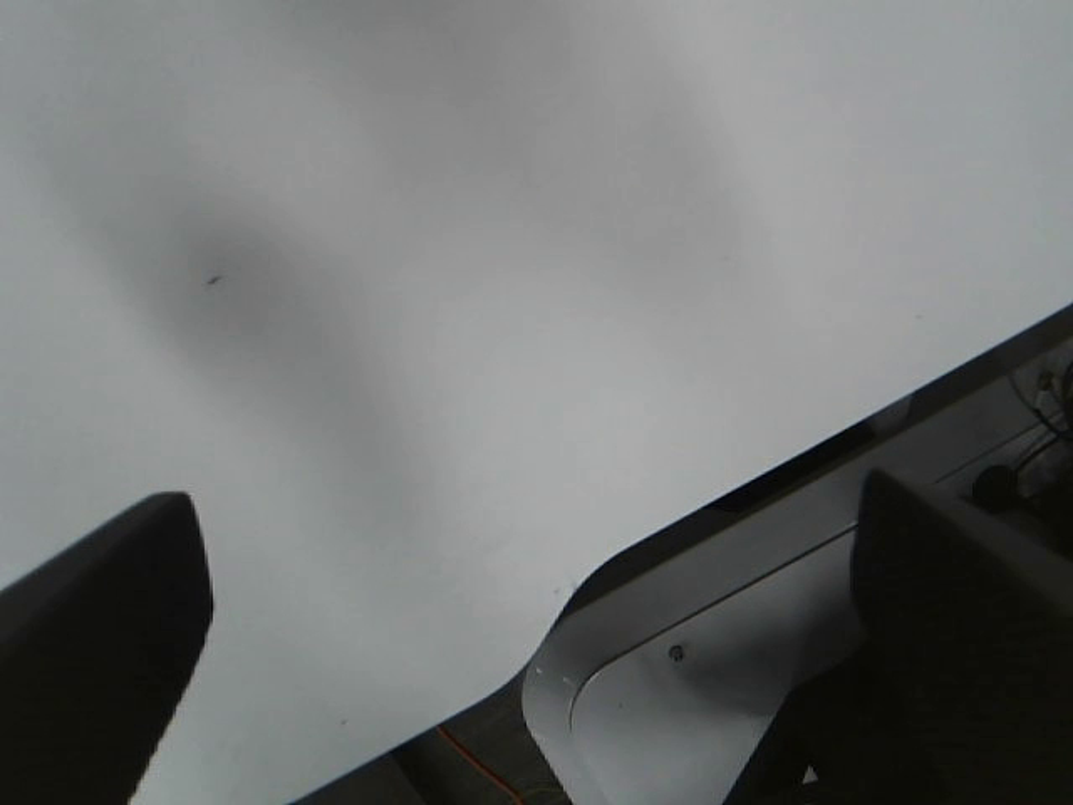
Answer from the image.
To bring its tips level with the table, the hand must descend 11 centimetres.
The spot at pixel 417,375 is 0 centimetres above the table.
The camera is 22 centimetres above the table.
